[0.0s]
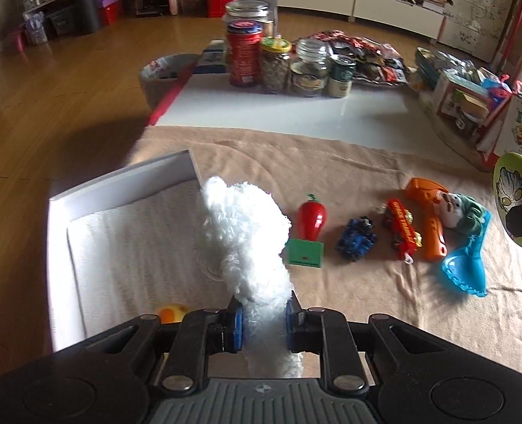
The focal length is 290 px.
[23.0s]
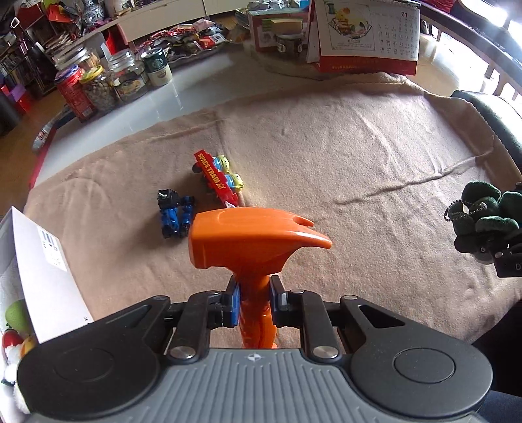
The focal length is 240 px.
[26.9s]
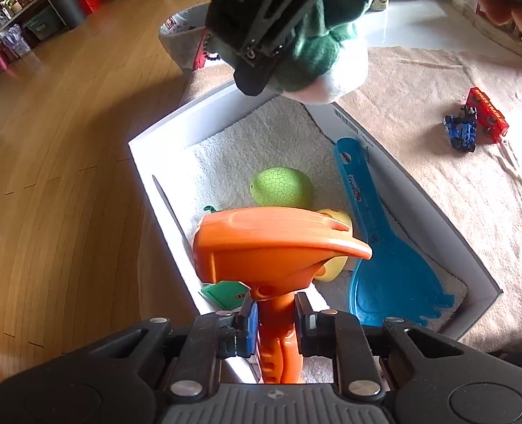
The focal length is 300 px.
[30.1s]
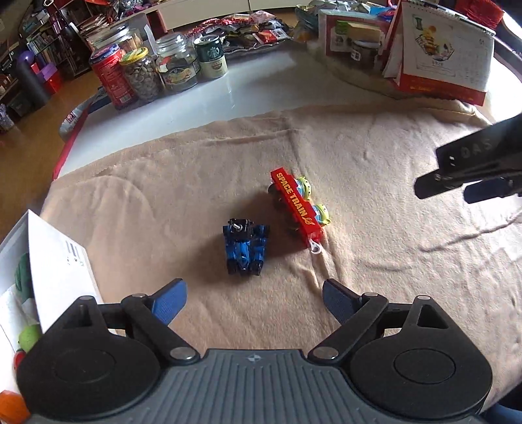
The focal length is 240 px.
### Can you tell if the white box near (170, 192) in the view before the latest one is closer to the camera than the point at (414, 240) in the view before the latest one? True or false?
false

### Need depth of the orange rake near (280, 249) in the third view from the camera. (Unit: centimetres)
approx. 11.6 centimetres

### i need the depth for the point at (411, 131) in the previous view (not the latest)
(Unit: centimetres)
approx. 38.1 centimetres

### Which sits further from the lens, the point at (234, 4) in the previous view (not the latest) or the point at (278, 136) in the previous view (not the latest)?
the point at (278, 136) in the previous view (not the latest)

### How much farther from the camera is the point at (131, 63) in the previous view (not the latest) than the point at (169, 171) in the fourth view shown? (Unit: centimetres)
85.2 centimetres

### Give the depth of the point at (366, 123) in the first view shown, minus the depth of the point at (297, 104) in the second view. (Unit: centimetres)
18.7 centimetres

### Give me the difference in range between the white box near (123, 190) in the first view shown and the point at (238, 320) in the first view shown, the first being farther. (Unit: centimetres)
approx. 24.6 centimetres

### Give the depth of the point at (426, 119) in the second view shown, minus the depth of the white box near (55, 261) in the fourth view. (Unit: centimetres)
16.6 centimetres

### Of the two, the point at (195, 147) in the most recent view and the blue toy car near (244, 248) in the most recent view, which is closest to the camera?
the blue toy car near (244, 248) in the most recent view

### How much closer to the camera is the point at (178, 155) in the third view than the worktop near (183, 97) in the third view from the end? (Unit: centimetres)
10.5 centimetres

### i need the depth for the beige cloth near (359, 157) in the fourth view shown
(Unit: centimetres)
approx. 30.7 centimetres

